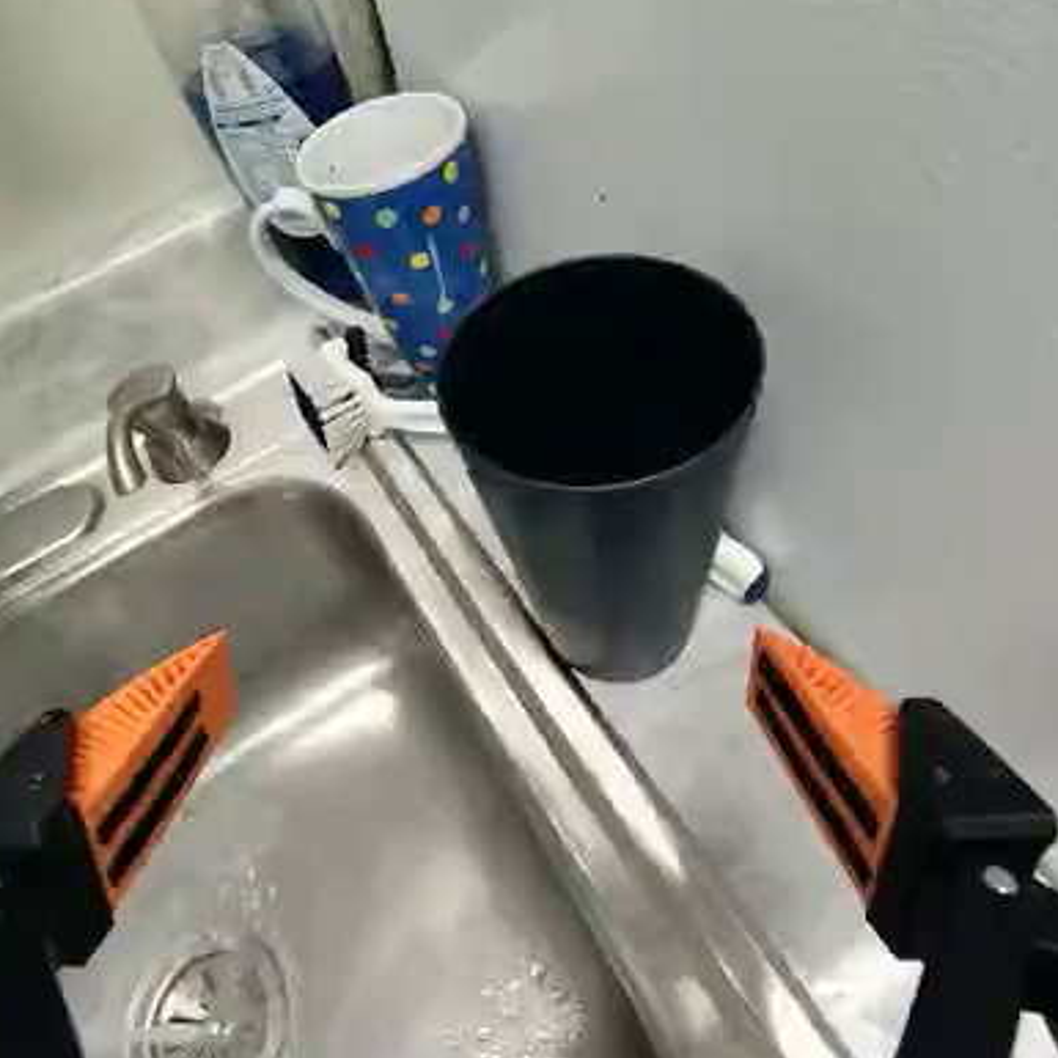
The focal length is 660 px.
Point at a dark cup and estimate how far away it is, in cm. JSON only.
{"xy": [603, 380], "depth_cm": 23.0}
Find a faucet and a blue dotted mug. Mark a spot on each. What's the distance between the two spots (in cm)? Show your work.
Faucet: at (158, 421), depth ≈ 39.3 cm
Blue dotted mug: at (388, 188), depth ≈ 30.1 cm
Difference across the image ≈ 18.1 cm
Depth difference = 39.3 - 30.1 = 9.2 cm
Total distance = √(difference across the image² + depth difference²) = √(18.1² + 9.2²) = 20.3 cm
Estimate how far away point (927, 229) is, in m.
0.15
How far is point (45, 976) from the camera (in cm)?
9.1
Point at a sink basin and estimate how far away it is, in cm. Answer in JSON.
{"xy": [438, 916], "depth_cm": 43.7}
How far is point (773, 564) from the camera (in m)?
0.29
